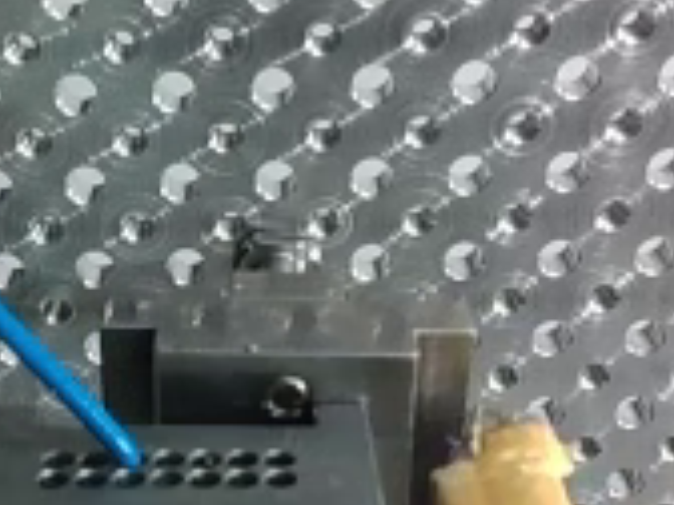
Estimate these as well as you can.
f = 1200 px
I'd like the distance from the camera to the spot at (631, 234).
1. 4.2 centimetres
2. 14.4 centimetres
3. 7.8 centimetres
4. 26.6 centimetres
4

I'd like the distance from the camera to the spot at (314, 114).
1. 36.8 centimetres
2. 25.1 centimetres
2

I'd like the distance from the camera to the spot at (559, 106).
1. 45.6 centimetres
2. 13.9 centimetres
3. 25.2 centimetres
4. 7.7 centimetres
3

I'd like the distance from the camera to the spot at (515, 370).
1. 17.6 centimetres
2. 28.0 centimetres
2

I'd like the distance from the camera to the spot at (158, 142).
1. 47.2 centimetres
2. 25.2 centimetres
2

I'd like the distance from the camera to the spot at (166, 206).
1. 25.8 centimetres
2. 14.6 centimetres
1

